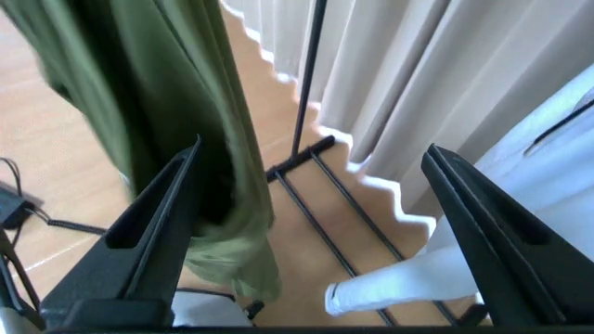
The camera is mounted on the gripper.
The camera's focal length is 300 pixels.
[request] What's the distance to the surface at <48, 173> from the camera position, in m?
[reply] Close to 1.079 m.
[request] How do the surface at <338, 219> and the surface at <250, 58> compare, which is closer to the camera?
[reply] Closer: the surface at <338, 219>
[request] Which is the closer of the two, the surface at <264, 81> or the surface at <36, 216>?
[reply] That would be the surface at <36, 216>.
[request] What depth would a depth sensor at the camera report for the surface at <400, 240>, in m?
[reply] Roughly 1.010 m from the viewpoint.
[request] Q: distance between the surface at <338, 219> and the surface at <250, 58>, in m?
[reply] approx 0.816 m
